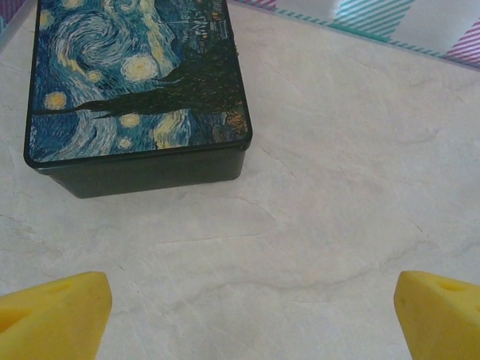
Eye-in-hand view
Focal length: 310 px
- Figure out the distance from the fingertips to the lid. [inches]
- 9.4 inches.
